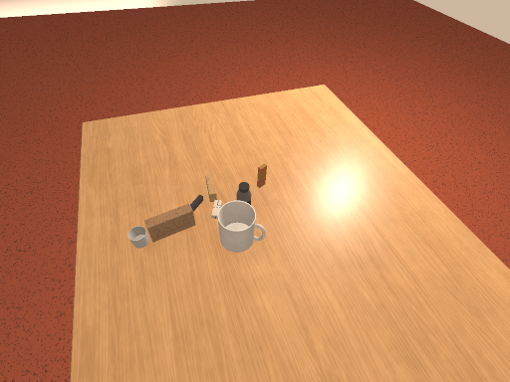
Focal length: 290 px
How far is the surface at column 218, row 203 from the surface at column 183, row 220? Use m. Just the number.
0.127
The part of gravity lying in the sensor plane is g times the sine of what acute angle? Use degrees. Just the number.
41
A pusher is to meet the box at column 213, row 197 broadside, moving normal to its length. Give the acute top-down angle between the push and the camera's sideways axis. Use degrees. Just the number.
16
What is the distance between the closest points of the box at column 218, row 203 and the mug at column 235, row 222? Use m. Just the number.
0.035
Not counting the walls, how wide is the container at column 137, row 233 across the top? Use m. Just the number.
0.045
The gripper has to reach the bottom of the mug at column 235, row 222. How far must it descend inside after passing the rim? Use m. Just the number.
0.100
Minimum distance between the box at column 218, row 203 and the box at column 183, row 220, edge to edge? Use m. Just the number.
0.051
